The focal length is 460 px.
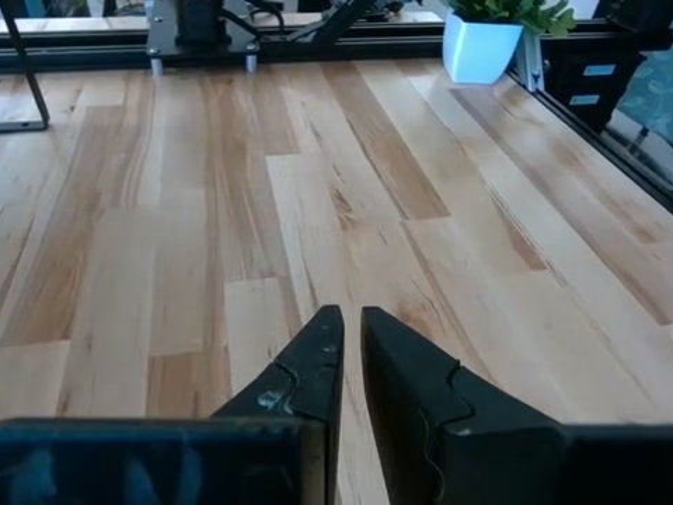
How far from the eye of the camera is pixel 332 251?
0.32 metres

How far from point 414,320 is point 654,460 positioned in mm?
245

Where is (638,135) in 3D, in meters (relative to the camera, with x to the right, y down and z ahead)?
(1.103, -0.428, 1.713)

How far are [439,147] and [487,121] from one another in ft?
0.27

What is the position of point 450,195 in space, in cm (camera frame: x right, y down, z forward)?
(9.2, -4.6, 37.6)

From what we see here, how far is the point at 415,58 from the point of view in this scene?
0.58m

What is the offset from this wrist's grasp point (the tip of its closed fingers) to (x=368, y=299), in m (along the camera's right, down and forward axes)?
(0.015, 0.010, 0.179)

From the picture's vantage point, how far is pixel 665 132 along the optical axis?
1.63 meters

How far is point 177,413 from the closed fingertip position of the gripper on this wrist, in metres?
0.15

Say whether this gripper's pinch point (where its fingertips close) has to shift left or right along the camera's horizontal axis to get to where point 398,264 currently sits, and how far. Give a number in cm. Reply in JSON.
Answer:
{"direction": "right", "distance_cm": 3.8}

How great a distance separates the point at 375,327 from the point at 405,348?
0.038 ft

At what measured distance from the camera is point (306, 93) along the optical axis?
1.615 feet

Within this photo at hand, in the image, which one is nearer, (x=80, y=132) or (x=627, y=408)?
(x=627, y=408)

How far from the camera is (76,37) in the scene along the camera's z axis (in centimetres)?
51.5

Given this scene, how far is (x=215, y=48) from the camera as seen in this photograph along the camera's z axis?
50.9 centimetres

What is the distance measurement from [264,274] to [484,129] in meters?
0.29

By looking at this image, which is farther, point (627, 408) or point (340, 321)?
point (627, 408)

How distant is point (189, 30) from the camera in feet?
1.64

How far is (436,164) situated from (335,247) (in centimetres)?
14.5

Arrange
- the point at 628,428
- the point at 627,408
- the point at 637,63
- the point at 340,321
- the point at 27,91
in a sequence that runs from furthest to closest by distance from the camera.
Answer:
the point at 637,63, the point at 27,91, the point at 627,408, the point at 340,321, the point at 628,428

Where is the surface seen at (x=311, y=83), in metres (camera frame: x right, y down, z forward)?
(-0.028, -0.190, 0.511)

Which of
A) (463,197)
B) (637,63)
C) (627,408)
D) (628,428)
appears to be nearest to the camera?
(628,428)

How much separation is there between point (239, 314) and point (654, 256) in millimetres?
300

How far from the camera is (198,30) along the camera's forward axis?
0.50m

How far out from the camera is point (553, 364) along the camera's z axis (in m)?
0.26

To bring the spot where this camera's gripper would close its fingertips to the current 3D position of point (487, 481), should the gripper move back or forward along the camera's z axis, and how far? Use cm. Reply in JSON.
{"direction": "back", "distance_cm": 6.3}

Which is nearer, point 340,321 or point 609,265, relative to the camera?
point 340,321
